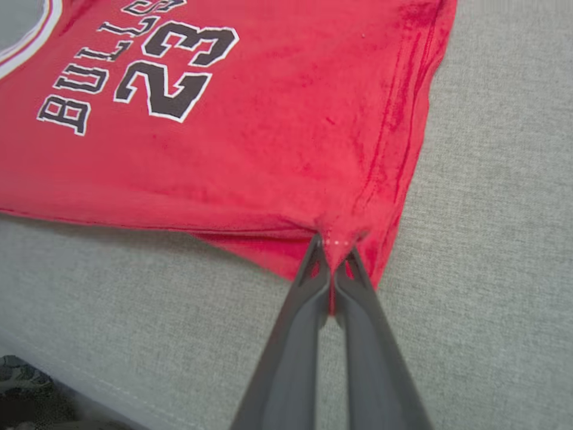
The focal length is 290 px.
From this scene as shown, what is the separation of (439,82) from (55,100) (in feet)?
0.97

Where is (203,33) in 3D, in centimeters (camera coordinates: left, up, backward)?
(6.8, 14.8, -24.4)

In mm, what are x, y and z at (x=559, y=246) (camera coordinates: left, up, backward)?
(-131, -15, -125)

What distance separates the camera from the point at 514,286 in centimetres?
12.5

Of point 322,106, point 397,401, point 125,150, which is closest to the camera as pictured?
point 397,401

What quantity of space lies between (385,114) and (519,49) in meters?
0.11

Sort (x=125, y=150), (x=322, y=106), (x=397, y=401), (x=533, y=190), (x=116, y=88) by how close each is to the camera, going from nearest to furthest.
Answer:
(x=397, y=401) < (x=533, y=190) < (x=322, y=106) < (x=125, y=150) < (x=116, y=88)

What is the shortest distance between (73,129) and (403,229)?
0.25 metres

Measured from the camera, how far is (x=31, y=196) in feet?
0.70

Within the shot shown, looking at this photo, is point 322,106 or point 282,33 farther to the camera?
point 282,33

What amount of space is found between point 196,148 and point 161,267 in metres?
0.08

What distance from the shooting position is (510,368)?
115mm

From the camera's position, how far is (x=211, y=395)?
0.15 meters

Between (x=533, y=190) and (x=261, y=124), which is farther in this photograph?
(x=261, y=124)

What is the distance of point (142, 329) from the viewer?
0.17 metres

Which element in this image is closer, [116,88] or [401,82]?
[401,82]

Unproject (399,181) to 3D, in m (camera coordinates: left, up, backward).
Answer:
(-0.060, 0.018, -0.151)

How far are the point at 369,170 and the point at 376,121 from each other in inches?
1.35

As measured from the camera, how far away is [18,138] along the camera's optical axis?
246 mm

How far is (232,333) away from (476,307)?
121mm

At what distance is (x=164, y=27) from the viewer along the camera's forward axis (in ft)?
0.85

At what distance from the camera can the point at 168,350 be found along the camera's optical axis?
6.47 inches

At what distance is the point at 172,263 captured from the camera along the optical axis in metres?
0.18
